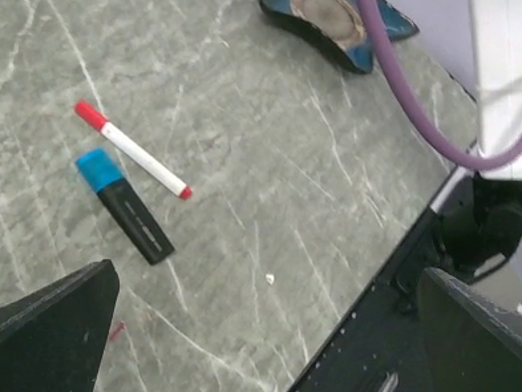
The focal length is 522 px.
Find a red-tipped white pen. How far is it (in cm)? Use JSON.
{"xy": [129, 149], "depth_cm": 44.5}
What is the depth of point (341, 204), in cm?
52.9
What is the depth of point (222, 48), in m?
0.551
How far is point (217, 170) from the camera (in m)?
0.482
